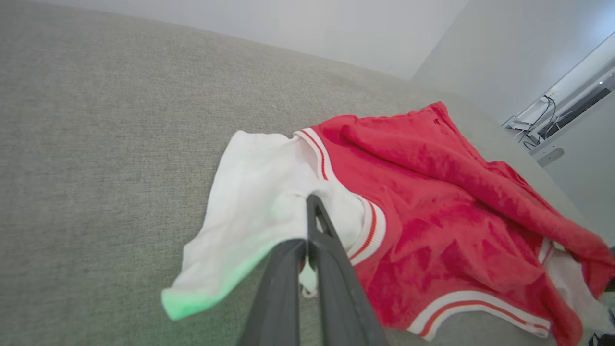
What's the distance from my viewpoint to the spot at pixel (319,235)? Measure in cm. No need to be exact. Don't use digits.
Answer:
Eight centimetres
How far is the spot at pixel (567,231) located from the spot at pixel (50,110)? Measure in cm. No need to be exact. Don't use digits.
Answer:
Forty-six centimetres
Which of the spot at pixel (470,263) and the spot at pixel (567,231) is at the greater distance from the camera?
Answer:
The spot at pixel (567,231)
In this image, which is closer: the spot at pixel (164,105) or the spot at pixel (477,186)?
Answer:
The spot at pixel (164,105)
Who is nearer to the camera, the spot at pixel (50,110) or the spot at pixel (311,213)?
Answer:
The spot at pixel (311,213)
